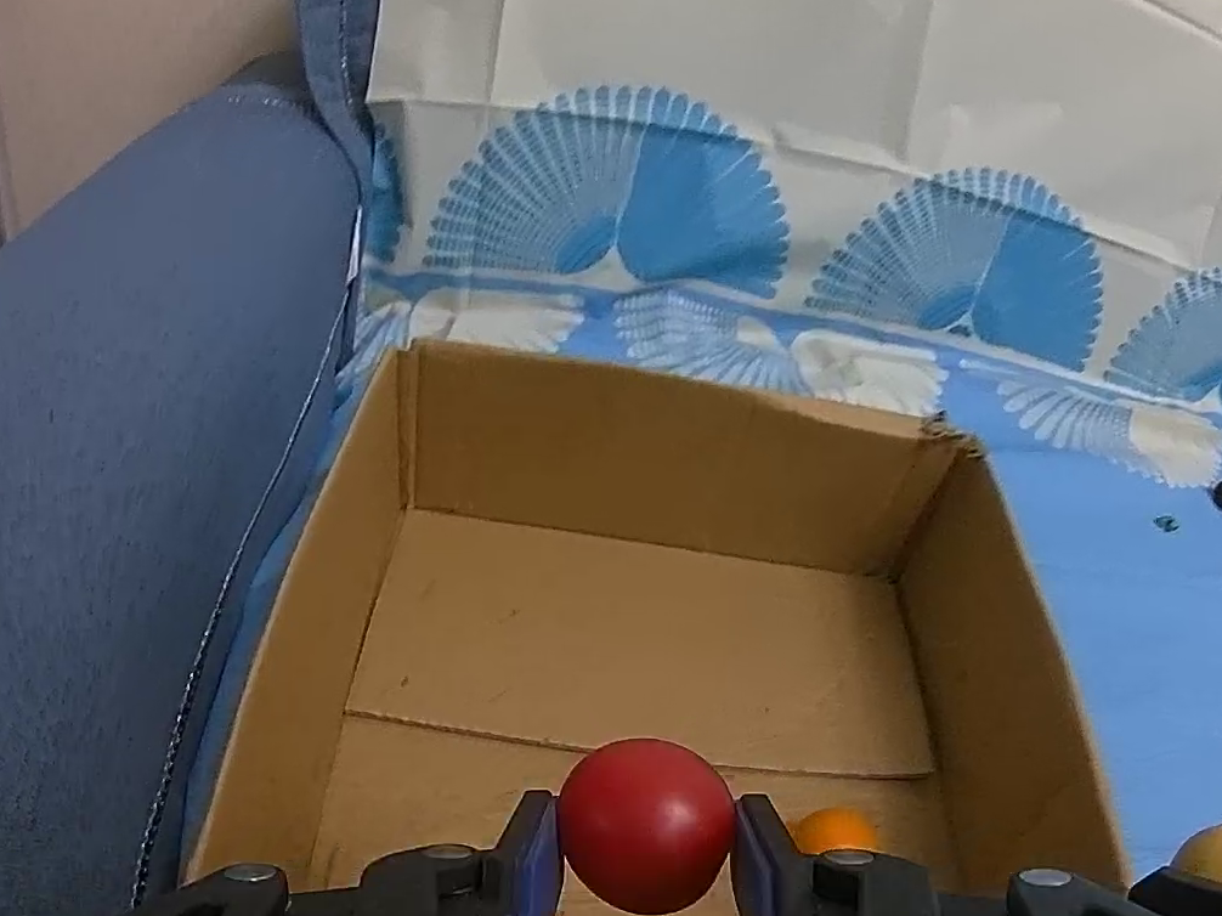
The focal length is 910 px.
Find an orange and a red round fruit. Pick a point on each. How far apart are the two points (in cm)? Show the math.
Orange: at (829, 827), depth ≈ 33.4 cm
Red round fruit: at (646, 816), depth ≈ 13.7 cm
Gap in the image plane ≈ 8.8 cm
Depth gap = 33.4 - 13.7 = 19.7 cm
Distance = √(gap in the image plane² + depth gap²) = √(8.8² + 19.7²) = 21.6 cm
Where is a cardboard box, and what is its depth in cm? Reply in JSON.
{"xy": [544, 559], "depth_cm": 44.9}
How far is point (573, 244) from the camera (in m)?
0.64
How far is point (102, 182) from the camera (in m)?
0.42
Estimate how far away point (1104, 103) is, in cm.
58.9
